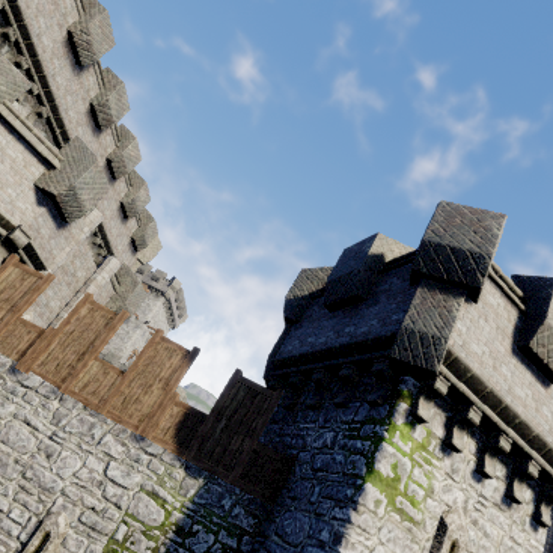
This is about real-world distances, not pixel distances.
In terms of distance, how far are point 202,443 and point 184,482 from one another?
2.71 feet

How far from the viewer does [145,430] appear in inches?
381

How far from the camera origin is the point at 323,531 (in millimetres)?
7480

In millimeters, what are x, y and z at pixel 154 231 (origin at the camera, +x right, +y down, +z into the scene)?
(-7273, -2530, 29836)

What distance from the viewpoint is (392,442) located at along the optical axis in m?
7.95

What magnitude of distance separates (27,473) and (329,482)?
579cm

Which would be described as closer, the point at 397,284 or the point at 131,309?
the point at 397,284

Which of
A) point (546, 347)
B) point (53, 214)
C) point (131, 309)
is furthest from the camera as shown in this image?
point (131, 309)

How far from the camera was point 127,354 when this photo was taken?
66.6 metres

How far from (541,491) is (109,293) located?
668 inches

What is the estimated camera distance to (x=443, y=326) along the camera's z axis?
8.59m

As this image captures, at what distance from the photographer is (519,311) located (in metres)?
9.93

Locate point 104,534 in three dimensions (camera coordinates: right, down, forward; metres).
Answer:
(-3.17, 4.82, 8.63)

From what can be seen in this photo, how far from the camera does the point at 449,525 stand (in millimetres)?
7967

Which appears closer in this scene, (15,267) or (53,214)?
(15,267)

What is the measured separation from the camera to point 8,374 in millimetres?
10177

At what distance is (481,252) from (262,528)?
22.0 feet

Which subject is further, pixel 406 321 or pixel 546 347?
pixel 546 347

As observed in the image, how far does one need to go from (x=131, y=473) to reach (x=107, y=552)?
141 centimetres

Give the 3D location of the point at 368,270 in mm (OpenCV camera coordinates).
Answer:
(2162, -78, 11173)

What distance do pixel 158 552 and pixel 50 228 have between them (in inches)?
417

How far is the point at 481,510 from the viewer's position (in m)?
8.61

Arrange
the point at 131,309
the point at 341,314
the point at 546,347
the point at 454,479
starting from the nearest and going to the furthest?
the point at 454,479
the point at 546,347
the point at 341,314
the point at 131,309
